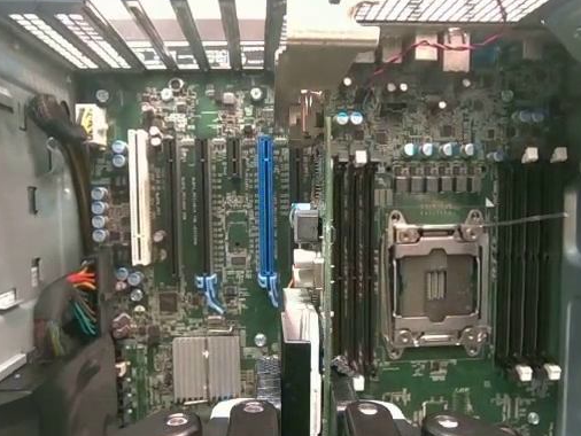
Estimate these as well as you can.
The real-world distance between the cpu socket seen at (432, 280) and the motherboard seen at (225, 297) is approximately 141 millimeters.
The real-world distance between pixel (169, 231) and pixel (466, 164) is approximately 205 millimeters.
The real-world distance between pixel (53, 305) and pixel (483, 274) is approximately 271 millimeters.
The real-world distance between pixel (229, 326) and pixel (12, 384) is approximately 138 millimeters.
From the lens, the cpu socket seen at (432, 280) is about 310 millimeters away.
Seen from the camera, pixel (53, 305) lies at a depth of 232 millimeters.
